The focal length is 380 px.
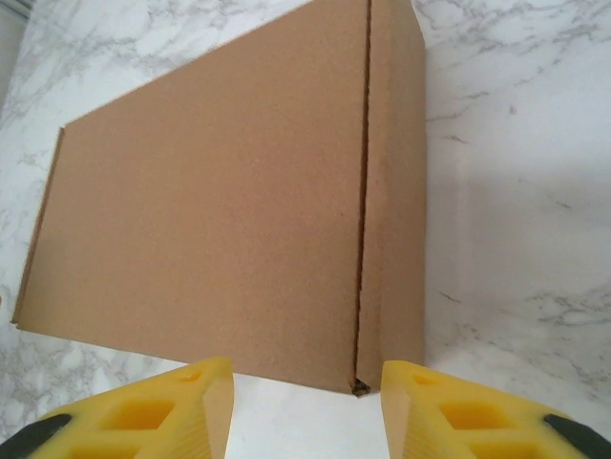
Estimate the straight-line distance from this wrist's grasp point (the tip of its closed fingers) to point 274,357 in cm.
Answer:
4.2

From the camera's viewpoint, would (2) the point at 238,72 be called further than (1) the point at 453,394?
Yes

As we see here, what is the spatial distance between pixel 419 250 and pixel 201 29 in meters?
0.274

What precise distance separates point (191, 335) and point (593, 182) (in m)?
0.167

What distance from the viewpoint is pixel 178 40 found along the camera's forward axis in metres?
0.333

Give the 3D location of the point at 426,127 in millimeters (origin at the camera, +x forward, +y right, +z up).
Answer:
(177, 57, 50)

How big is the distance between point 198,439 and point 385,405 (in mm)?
45

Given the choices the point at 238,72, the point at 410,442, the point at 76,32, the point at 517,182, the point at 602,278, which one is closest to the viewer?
the point at 410,442

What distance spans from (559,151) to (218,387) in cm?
14.8

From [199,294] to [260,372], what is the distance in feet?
0.154

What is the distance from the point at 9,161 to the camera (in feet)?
1.731

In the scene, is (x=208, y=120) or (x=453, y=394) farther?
(x=208, y=120)

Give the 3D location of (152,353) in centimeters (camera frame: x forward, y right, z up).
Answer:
(17.1, -7.0, -5.5)

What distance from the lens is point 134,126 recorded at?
0.230 m

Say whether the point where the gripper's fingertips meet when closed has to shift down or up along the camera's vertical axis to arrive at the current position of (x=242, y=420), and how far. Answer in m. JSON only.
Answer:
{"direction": "down", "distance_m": 0.063}

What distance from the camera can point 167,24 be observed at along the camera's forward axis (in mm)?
352

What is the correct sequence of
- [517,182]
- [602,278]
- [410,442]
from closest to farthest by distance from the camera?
[410,442]
[602,278]
[517,182]

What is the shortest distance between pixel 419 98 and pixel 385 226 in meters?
0.079

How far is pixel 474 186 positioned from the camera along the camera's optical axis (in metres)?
0.159

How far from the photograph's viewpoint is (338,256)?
0.127 m

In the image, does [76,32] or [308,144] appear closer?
[308,144]

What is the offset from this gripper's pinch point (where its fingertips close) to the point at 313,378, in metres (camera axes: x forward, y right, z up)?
(0.029, 0.002, -0.011)

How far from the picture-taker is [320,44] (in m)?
0.154

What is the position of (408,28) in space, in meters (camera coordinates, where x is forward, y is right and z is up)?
(0.160, 0.044, 0.088)

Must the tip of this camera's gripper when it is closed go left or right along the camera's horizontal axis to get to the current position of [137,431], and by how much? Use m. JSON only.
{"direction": "left", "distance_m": 0.027}

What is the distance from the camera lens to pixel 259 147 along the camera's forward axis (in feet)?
0.526

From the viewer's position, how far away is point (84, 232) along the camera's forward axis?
0.238 metres
